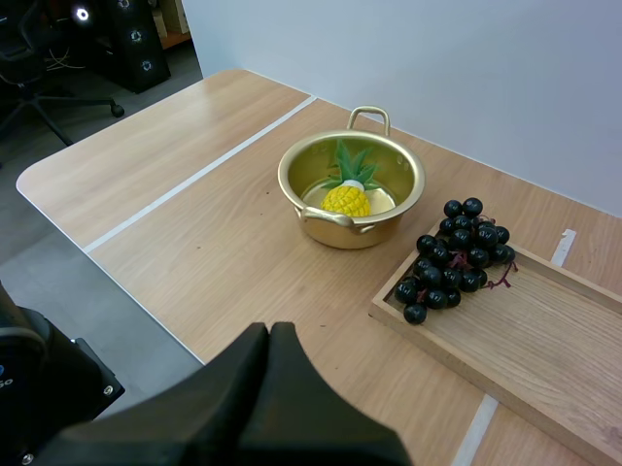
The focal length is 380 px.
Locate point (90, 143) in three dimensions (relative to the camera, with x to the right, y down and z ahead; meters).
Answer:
(-0.355, -0.148, 0.597)

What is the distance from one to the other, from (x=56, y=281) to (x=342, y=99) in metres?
1.193

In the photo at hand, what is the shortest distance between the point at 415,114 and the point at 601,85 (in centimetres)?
22.7

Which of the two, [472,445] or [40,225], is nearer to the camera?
[472,445]

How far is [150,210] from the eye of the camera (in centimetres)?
49.3

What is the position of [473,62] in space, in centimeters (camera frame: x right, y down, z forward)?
(19.8, -21.6, 46.5)

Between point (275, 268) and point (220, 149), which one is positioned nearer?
point (275, 268)

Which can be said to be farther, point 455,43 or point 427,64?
point 427,64

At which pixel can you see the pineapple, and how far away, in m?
(347, 199), 0.415 m

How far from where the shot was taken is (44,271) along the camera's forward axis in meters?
1.310

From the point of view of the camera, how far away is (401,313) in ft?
1.183

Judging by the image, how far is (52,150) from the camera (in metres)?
1.752

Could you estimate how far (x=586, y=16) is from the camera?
371 millimetres

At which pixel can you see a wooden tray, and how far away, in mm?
(544, 340), 354 mm

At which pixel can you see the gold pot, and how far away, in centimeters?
(384, 226), 41.0 centimeters

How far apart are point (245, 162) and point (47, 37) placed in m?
1.642

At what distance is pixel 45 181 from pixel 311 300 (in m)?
0.432

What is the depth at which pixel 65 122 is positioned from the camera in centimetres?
186.2

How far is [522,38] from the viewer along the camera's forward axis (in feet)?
1.365

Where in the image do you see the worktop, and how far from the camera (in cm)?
(195, 194), 51.1 cm

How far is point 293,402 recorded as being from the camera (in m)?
0.067
